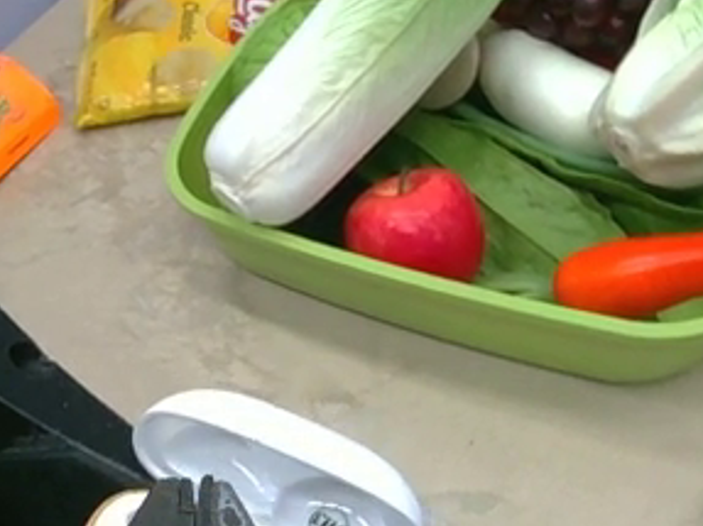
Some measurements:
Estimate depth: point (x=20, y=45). 33.4 inches or so.
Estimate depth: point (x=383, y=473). 6.2 inches or so.
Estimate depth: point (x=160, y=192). 27.4 inches or so.
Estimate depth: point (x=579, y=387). 21.6 inches or so.
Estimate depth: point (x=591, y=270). 20.0 inches or so.
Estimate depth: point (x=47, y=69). 32.2 inches or so.
